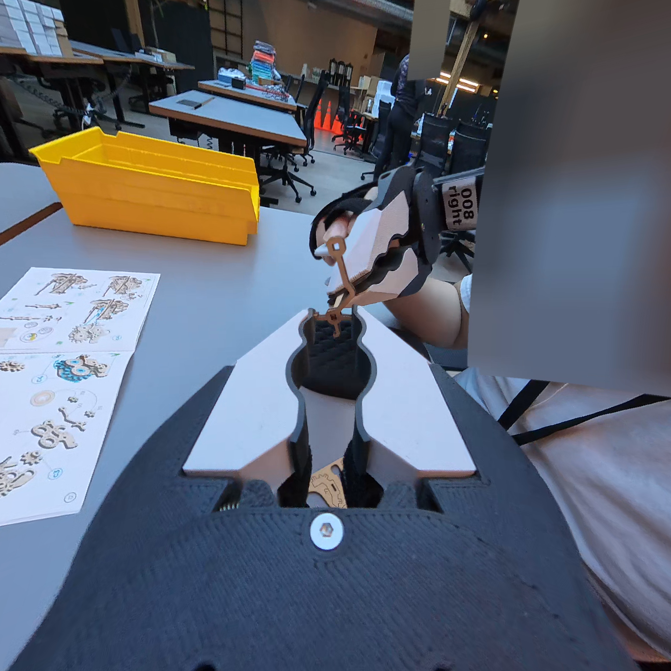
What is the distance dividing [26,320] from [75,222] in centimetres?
23.9

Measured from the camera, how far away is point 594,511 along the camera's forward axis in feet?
0.776

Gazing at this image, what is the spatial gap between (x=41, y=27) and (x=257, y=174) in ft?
5.796

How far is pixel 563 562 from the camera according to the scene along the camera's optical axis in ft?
0.162

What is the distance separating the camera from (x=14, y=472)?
0.199 m

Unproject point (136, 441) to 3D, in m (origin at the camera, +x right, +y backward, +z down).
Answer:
(-0.165, -0.233, 0.088)

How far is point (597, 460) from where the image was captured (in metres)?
0.236

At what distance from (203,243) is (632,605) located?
64.9cm

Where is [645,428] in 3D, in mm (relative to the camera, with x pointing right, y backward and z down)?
(238, -217, 71)

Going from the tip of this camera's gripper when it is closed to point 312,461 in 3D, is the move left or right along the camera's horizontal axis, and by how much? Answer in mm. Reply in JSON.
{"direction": "left", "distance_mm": 20}

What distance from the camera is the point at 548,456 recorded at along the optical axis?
0.275 m

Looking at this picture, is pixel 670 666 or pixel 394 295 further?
pixel 670 666

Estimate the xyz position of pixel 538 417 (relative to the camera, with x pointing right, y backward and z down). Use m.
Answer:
(0.208, -0.289, 0.085)

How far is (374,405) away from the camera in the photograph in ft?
0.262

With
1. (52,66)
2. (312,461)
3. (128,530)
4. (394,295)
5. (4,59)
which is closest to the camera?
(128,530)

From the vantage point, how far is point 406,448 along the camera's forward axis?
0.224ft

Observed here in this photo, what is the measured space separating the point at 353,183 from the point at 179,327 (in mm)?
4495

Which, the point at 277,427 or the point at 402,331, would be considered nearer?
the point at 277,427

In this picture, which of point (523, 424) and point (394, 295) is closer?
point (394, 295)

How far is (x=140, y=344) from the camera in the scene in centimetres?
30.6

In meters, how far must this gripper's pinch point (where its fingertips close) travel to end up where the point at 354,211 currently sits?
0.088

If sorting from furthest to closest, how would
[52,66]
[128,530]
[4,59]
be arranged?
[52,66], [4,59], [128,530]

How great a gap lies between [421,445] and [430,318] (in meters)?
0.349

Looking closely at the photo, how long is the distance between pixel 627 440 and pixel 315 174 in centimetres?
463.2

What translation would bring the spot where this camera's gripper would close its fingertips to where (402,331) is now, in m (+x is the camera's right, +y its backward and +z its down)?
(0.098, -0.256, 0.009)

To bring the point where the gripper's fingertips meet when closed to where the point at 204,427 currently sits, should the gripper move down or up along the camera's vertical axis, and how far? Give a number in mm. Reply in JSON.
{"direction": "down", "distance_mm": 39}

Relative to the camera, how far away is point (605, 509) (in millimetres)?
229
